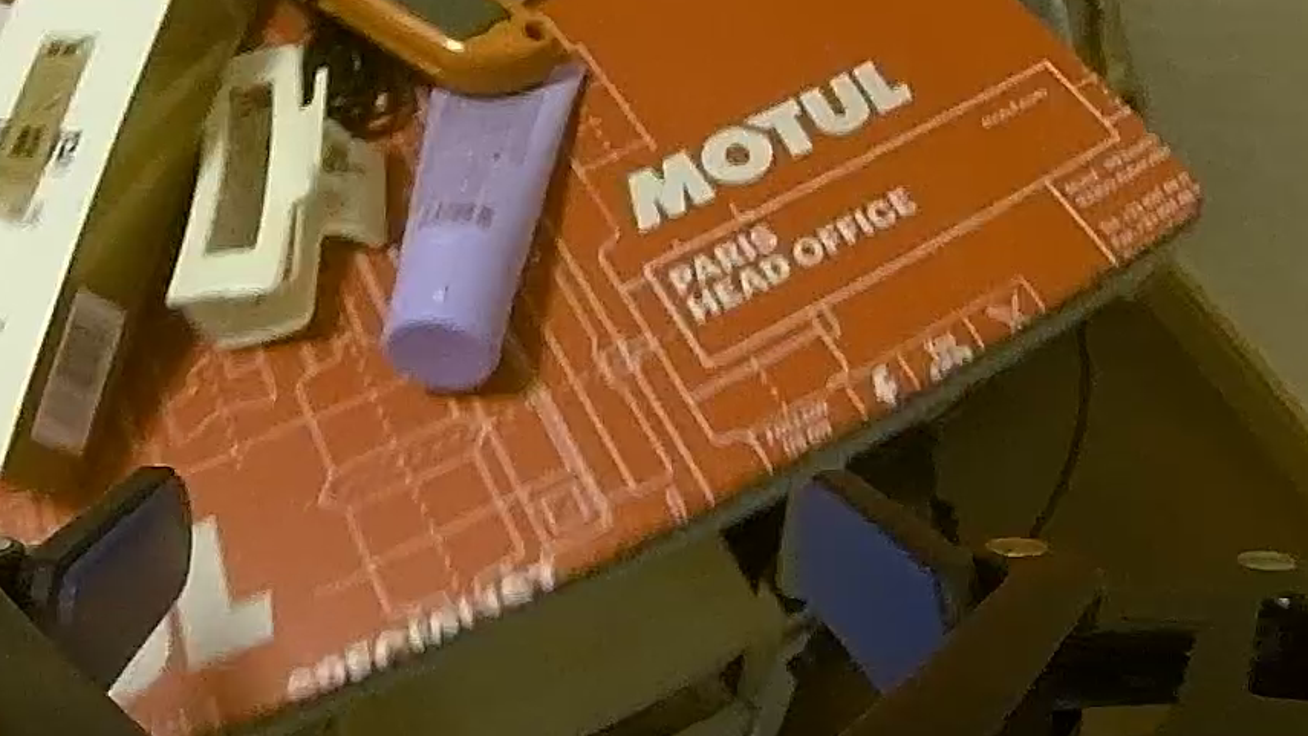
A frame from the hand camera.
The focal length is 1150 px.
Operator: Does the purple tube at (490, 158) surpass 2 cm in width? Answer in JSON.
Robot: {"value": true}
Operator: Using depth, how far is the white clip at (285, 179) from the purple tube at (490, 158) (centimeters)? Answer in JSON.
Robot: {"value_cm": 6}
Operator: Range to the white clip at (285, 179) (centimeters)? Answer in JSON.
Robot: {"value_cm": 30}
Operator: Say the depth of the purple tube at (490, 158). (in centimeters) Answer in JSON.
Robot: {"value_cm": 30}
